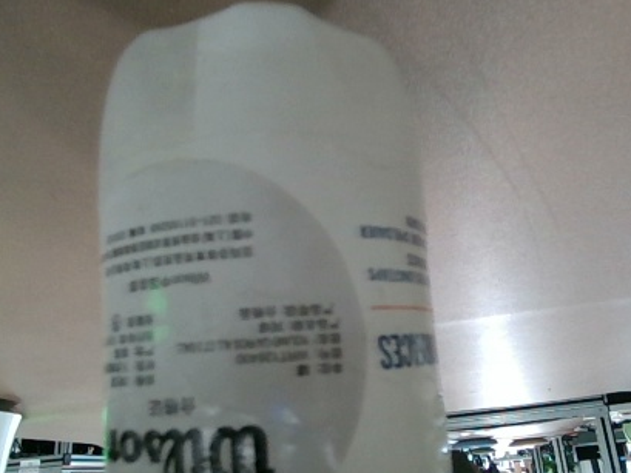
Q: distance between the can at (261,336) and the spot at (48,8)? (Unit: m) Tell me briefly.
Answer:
Around 0.114 m.
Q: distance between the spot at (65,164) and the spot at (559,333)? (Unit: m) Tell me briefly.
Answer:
Around 0.493 m.
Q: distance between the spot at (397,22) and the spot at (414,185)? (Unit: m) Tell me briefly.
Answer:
Around 0.066 m.
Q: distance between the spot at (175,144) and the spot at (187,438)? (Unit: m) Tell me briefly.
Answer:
Around 0.054 m.
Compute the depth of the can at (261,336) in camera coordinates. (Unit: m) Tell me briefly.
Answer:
Estimated at 0.103 m.
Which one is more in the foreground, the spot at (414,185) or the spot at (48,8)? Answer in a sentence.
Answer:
Pretty sure it's the spot at (414,185).
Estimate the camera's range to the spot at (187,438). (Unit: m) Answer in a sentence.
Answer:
Its depth is about 0.101 m.
